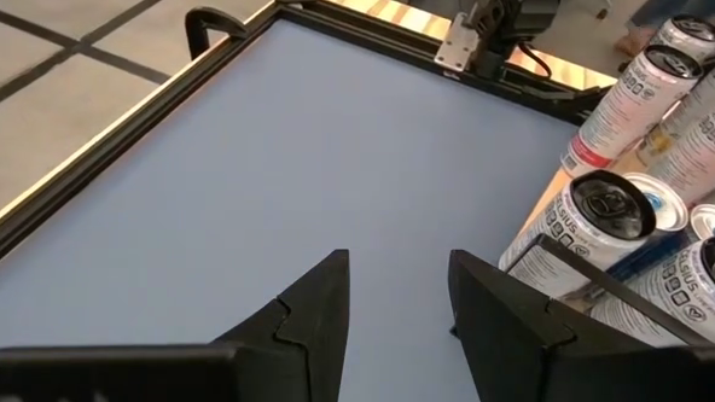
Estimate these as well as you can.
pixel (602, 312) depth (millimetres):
311
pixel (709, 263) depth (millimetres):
226
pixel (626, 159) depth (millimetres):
514
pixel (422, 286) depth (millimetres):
415
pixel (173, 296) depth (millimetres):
370
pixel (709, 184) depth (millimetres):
403
